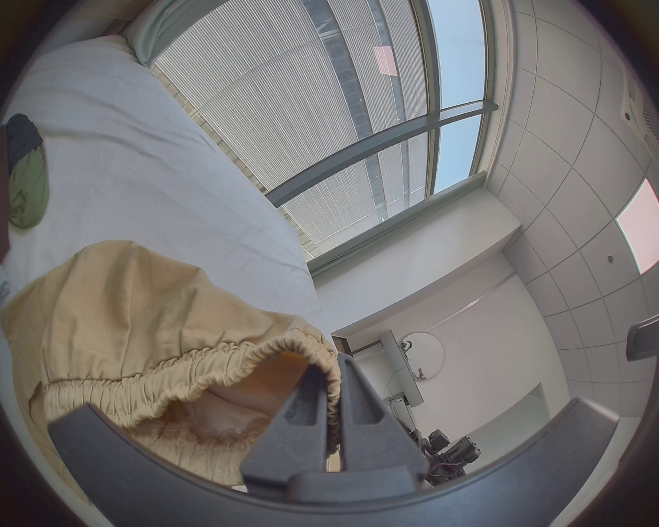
1. Compute the depth of the surface at 467,248 in camera coordinates. Round it. Answer in a sentence.
The distance between the lens and the surface at 467,248 is 6 feet.
2. Does the surface at 478,290 appear deeper in the image than the surface at 288,163? (Y/N)
Y
3. distance the surface at 288,163 and the surface at 462,313
Round it. Answer in a sentence.
Taking depth into account, the surface at 288,163 and the surface at 462,313 are 9 feet apart.
4. Is the surface at 419,258 less than 3 feet out from the lens? (Y/N)
N
